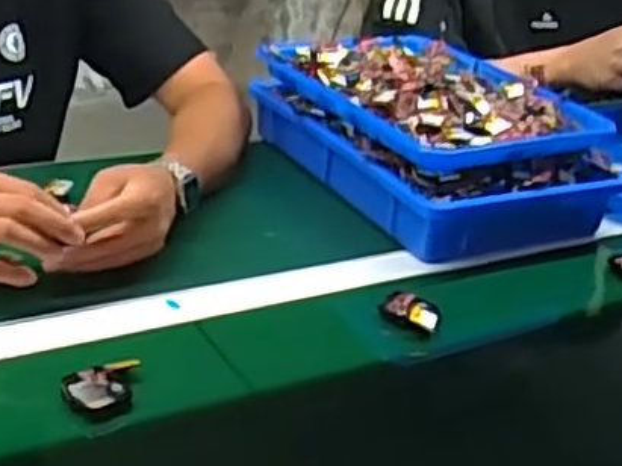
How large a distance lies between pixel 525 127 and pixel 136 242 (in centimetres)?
39.6

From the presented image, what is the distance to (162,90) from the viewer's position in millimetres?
1030

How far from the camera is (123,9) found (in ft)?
3.286

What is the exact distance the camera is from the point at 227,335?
706 millimetres

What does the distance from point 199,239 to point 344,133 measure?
0.198 m

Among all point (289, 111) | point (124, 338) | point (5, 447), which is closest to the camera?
point (5, 447)

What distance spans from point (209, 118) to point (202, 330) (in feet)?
0.945

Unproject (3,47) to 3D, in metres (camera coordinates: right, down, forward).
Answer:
(-0.320, -0.192, 0.975)

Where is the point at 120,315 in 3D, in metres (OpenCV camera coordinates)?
(-0.144, 0.062, 0.697)

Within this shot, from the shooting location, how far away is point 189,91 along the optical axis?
39.78 inches

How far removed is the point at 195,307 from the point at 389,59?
43.3 centimetres

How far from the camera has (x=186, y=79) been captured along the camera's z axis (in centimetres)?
102.2

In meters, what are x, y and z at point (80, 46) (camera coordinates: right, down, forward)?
(-0.249, -0.202, 1.016)

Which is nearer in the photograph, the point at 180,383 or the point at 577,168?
the point at 180,383

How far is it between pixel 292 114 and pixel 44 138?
0.930 ft

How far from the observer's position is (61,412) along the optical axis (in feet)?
1.982

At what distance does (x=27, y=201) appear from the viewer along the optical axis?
67.2 cm

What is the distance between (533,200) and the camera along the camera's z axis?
854 millimetres

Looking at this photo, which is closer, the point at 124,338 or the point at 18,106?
the point at 124,338

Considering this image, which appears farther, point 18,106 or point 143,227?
point 18,106

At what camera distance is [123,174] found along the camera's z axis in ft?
2.504

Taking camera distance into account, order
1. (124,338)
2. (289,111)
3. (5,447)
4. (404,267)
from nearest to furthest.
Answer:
1. (5,447)
2. (124,338)
3. (404,267)
4. (289,111)

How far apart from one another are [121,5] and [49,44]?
0.088m
